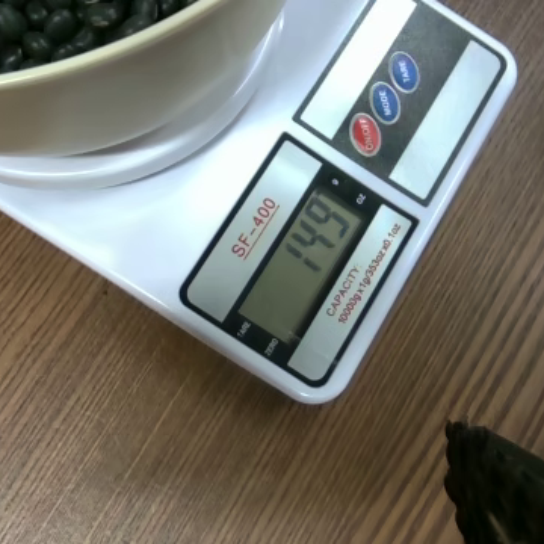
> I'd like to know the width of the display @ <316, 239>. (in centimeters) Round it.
Maybe 2 centimeters.
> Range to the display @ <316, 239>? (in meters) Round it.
0.16 meters or so.
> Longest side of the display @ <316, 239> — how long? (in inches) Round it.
I'd say 2 inches.
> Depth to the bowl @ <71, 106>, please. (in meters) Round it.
Its depth is about 0.10 meters.
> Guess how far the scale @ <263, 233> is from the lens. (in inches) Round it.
Around 6 inches.
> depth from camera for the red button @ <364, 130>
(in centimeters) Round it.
That's 17 centimeters.
